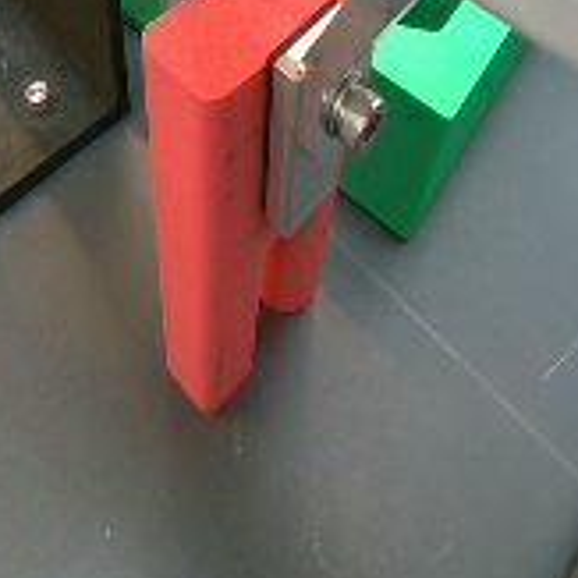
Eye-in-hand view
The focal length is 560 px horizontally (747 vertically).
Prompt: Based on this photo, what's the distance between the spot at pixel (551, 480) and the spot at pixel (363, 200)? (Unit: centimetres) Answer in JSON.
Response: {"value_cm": 10.0}

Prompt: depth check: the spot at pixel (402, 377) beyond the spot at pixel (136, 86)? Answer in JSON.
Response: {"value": false}

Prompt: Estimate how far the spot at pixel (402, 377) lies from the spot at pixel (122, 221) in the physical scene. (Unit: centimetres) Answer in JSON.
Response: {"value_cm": 11.5}

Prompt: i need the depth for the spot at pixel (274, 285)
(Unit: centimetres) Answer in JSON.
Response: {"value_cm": 20.0}

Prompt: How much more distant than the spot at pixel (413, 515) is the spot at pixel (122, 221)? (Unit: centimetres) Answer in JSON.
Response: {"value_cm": 3.3}

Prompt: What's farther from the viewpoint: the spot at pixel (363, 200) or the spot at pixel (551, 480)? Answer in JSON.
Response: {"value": "spot at pixel (363, 200)"}

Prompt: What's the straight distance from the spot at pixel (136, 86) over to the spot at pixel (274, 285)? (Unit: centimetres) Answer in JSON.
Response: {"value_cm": 10.7}

